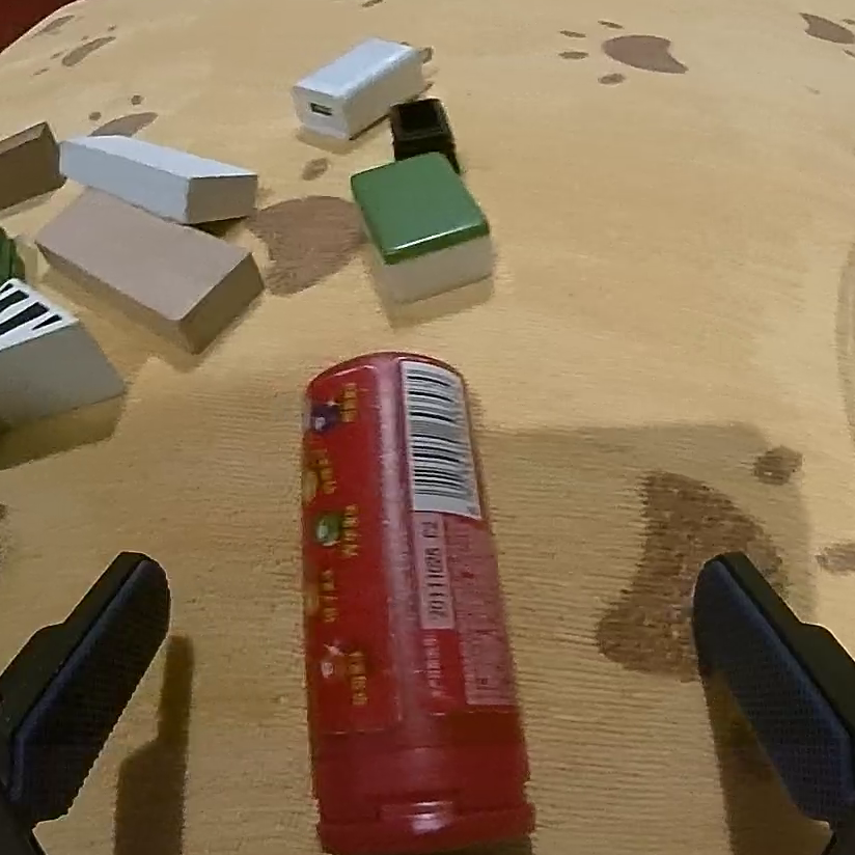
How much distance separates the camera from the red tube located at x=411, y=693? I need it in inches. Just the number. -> 3.3
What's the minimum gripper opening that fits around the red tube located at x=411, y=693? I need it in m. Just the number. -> 0.032
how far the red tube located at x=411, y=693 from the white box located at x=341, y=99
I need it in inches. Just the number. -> 7.5
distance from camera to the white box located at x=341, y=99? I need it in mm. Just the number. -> 209
